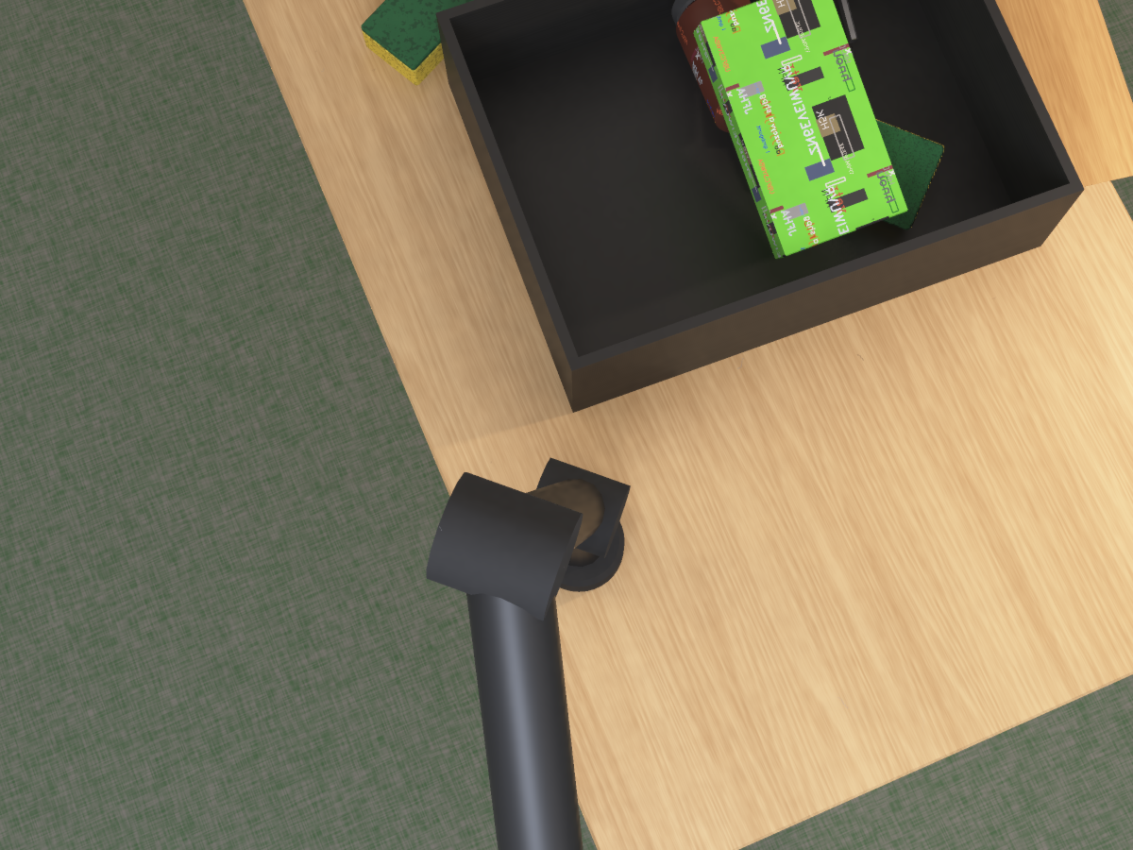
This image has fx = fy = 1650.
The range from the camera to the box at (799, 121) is 1.2 m.
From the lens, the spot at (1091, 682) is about 1.2 m away.
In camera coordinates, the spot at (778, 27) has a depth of 1.2 m.
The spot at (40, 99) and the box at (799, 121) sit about 1.2 m from each other.
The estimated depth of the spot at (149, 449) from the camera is 1.9 m.
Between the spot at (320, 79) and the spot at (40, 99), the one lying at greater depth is the spot at (40, 99).
